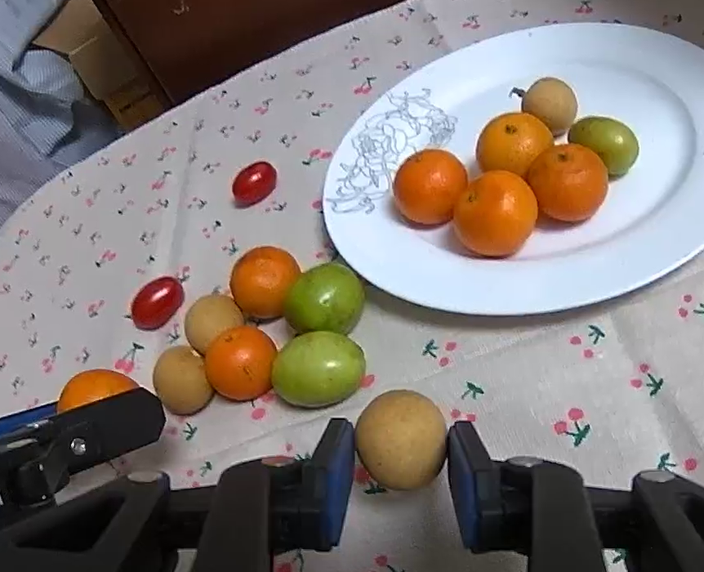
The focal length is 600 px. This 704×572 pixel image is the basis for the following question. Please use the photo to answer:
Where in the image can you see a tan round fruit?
(401, 437)

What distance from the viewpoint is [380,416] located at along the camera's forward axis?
0.473 feet

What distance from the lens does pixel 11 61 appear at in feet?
1.94

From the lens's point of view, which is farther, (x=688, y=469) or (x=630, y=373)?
(x=630, y=373)

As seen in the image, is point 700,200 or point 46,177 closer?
point 700,200

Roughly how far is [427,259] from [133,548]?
18.6 cm

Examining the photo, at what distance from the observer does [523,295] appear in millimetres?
208

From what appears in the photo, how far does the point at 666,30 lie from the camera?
30.0cm

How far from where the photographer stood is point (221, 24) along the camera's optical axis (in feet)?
1.57

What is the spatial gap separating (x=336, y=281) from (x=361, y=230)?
1.45 inches

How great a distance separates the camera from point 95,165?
474mm

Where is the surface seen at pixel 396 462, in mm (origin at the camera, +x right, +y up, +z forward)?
(10, -42, 139)

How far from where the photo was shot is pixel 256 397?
0.24m

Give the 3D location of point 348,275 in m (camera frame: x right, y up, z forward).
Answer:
(-0.001, 0.004, 0.241)

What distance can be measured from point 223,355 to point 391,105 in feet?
0.56

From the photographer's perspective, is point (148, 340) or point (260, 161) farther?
point (260, 161)

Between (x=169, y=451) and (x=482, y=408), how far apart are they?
0.440 feet

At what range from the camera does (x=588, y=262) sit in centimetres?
20.7
